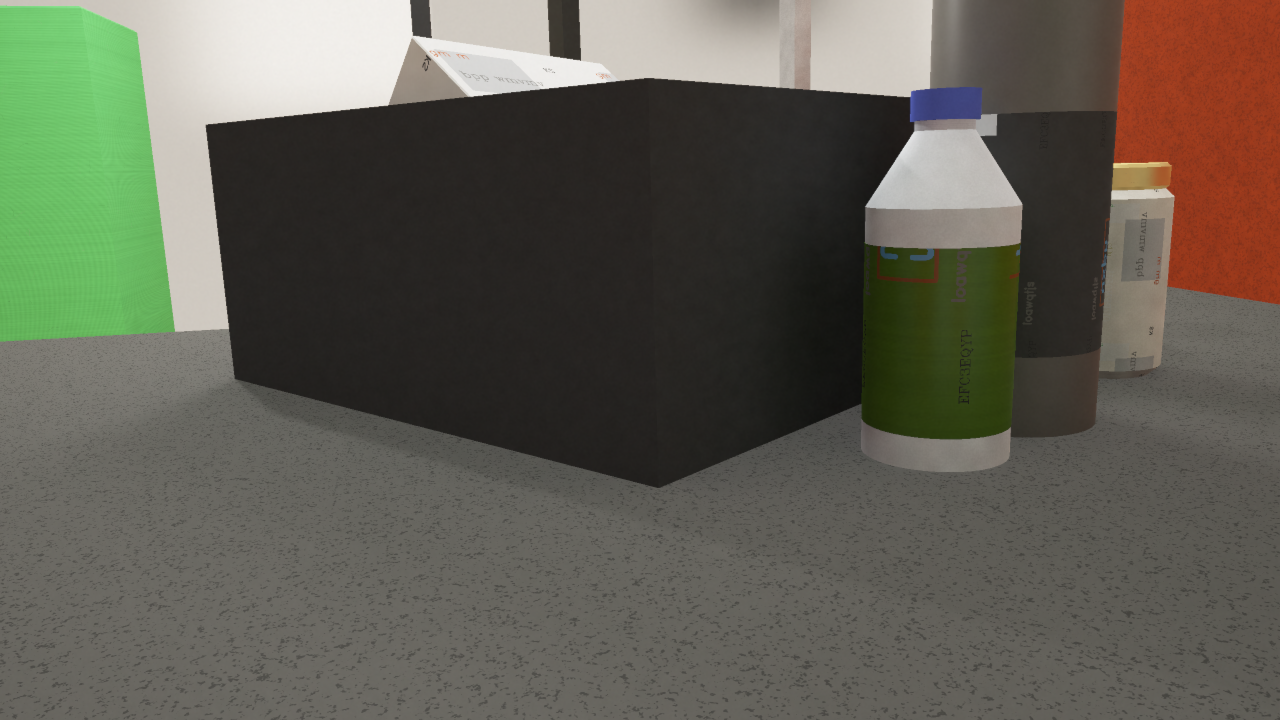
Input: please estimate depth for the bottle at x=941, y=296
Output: 407 millimetres
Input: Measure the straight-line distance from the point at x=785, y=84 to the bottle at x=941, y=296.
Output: 3037 millimetres
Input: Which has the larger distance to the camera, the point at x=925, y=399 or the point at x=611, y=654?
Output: the point at x=925, y=399
